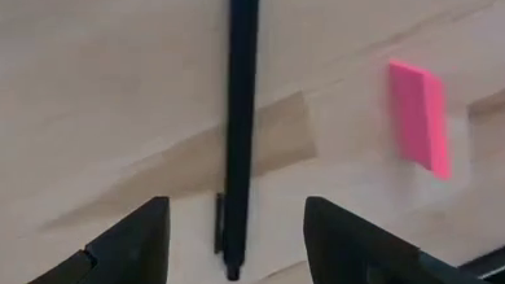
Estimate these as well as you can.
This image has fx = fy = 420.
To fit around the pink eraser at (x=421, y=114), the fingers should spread 2.4 cm.
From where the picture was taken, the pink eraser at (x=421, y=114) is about 16.6 cm away.
